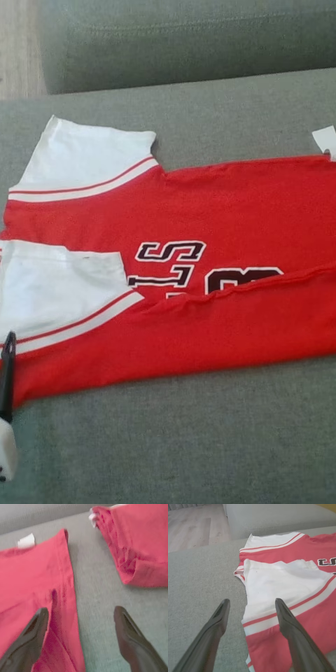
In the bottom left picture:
the spot at <115, 555> depth estimate = 200mm
Distance (the spot at <136, 646>, the spot at <65, 618>) = 94mm
the spot at <87, 509> depth from viewpoint = 512mm
the spot at <118, 576> z distance from camera = 193mm
measured depth of the spot at <3, 563> = 237mm
depth reading for the spot at <136, 646> = 75mm
depth reading for the spot at <54, 524> = 331mm
range to the spot at <65, 618> = 159mm
